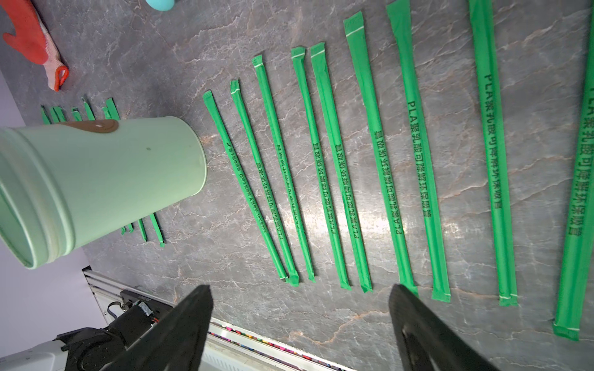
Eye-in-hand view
sideways and vertical correction to aim the gripper at the mint-green cup at (83, 182)? Write numbers in words.
Answer:
Left by seventeen centimetres, up by one centimetre.
What advance is still needed to bring the fingertips level with the mint-green cup at (83, 182)? Write numbers in words.
Answer:
Eight centimetres.
